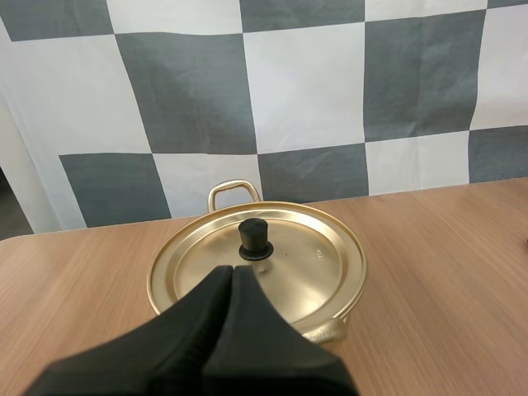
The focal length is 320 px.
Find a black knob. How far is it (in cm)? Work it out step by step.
Location: (256, 247)
Endpoints: (255, 218), (256, 260)
Span in pixels = √((256 − 255)² + (260 − 218)²) = 42 px
Physical span ≈ 3.3 cm
Distance from the camera = focal length × physical span ÷ span in pixels = 320 × 3.3 ÷ 42 = 25.1 cm
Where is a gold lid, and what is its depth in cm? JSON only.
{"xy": [312, 276], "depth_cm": 23.7}
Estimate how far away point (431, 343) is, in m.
0.280
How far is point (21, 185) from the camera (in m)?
0.493
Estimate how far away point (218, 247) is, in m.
0.278
